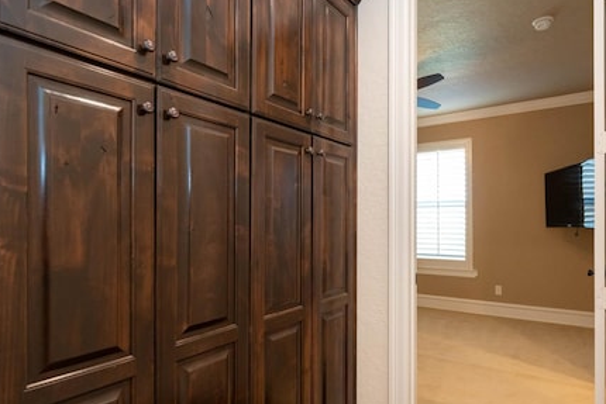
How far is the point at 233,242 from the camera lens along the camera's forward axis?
1368mm

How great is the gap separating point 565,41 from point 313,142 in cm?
259

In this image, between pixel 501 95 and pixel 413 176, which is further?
pixel 501 95

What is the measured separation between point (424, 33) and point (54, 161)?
9.17 feet

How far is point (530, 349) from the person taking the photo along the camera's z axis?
3403 mm

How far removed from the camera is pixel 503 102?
4559 millimetres

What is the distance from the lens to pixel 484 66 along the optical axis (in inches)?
138

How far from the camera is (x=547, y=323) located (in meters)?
4.23

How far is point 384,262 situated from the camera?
194 centimetres

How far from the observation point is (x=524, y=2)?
246cm

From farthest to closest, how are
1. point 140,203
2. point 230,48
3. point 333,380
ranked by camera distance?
point 333,380 > point 230,48 > point 140,203

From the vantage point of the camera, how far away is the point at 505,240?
15.2 ft

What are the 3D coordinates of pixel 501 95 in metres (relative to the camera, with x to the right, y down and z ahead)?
(2.31, -1.24, 4.30)

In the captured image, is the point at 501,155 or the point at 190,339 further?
the point at 501,155

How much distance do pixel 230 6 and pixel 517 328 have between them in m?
4.36

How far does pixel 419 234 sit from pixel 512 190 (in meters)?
1.36

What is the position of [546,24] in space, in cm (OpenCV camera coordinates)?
(178, -129, 267)

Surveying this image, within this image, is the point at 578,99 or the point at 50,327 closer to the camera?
the point at 50,327

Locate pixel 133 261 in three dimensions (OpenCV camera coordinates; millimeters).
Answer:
(-448, 162, 1107)

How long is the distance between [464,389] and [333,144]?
82.6 inches

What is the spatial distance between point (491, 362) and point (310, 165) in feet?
8.74

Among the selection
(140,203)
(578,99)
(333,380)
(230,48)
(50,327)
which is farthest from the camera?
(578,99)

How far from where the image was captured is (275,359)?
1.52 metres
